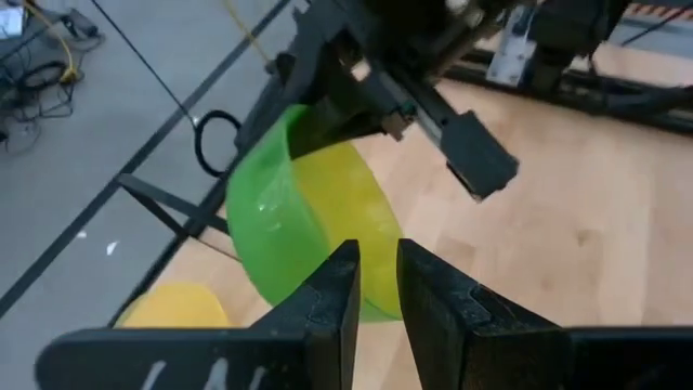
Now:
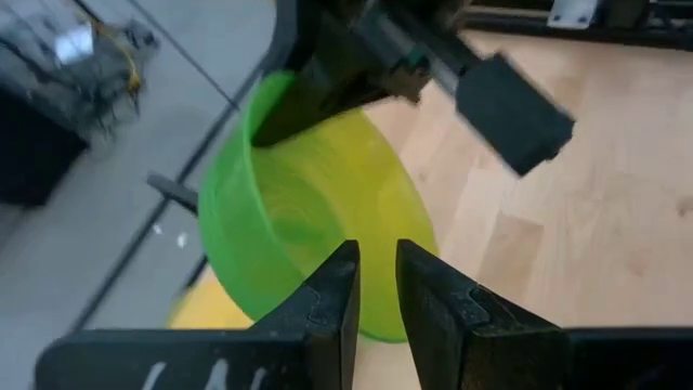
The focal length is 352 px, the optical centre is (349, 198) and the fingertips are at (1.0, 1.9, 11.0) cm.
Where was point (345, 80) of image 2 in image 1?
[350, 117]
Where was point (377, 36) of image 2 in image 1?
[378, 88]
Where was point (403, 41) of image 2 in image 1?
[398, 94]
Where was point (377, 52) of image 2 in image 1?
[377, 100]
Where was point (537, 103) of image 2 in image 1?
[495, 148]
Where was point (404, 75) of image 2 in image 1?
[398, 119]
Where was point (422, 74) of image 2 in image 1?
[410, 119]
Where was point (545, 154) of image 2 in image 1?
[496, 186]
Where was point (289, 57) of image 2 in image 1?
[304, 94]
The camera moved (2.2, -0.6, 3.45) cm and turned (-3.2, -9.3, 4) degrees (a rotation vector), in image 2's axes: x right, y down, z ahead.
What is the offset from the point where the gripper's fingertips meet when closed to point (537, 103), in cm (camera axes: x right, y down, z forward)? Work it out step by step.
In image 1: (495, 148)
Lens distortion: too large to triangulate
Estimated depth ≈ 9.7 cm
Right of the camera = (x - centre x) × depth / focal length = (537 - 349) × 9.7 / 352 = 5.2 cm
Down from the camera = (y - centre y) × depth / focal length = (103 - 198) × 9.7 / 352 = -2.6 cm
Offset = (right, down, depth) - fingertips = (5.2, -2.6, 9.7) - (1.0, 1.9, 11.0) = (4.2, -4.5, -1.3) cm
Would the fingertips close on that exact spot? no
